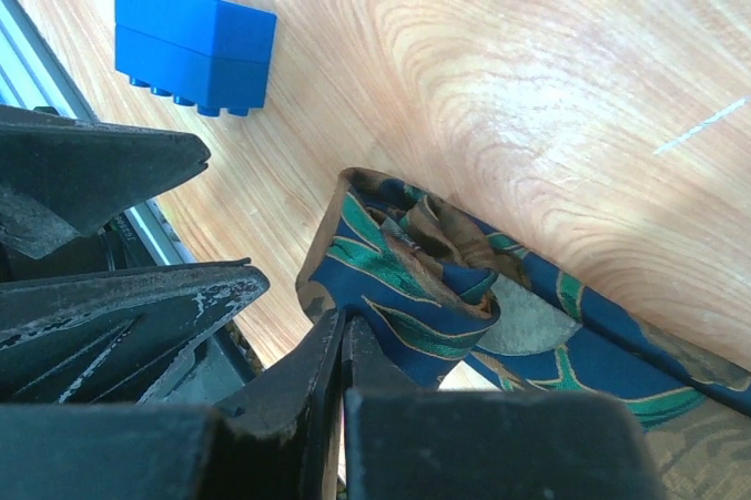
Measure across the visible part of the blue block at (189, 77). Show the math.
Actual size: about 6.9 cm
Endpoints: (116, 59), (264, 96)
Size in pixels = sqrt((264 - 116)^2 + (96 - 59)^2) = 153 px
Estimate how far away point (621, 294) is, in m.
0.149
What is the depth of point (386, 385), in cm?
8.6
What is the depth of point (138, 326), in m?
0.124
